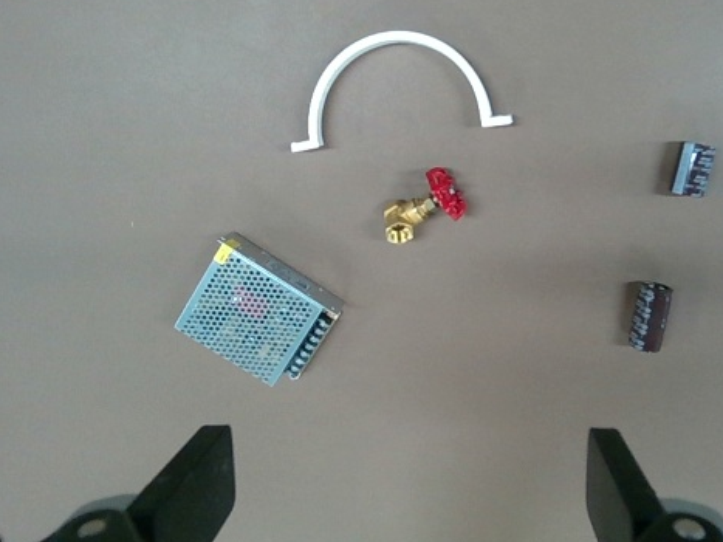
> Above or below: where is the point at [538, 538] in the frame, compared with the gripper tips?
Below.
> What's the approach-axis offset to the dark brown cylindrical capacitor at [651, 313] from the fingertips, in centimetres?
38.9 cm.
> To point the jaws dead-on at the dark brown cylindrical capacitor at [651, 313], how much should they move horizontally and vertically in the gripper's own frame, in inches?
7.8 in right; 1.8 in down.
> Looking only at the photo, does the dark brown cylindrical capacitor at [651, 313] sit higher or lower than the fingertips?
Higher.
